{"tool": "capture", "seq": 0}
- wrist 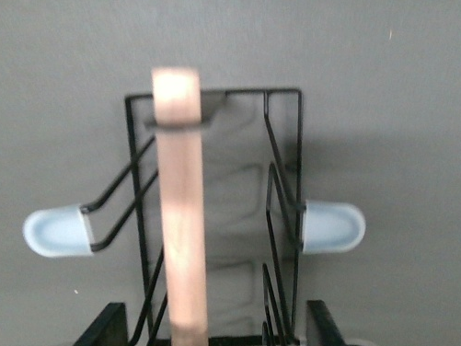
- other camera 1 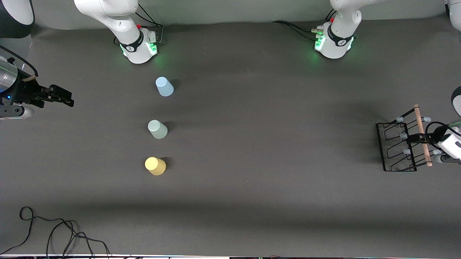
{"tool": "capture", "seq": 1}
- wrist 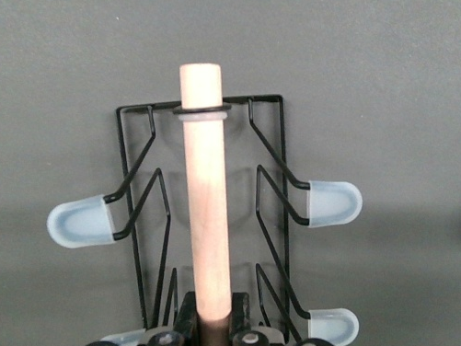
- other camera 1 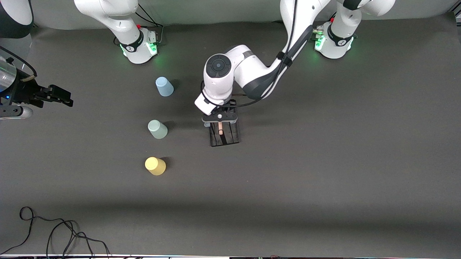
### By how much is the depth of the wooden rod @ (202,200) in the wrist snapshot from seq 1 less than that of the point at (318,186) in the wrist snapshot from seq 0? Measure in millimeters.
165 millimeters.

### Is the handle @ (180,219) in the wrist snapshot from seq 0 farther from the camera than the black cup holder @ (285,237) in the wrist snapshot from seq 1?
No.

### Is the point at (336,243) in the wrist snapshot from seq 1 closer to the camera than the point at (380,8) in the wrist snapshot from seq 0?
No.

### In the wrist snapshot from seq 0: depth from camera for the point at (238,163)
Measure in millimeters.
287 millimeters.

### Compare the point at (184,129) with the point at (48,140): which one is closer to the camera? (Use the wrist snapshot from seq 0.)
The point at (184,129).

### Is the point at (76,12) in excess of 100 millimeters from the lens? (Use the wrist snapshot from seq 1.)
Yes.

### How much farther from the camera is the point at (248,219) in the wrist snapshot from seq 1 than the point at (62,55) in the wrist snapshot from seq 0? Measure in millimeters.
43 millimeters.

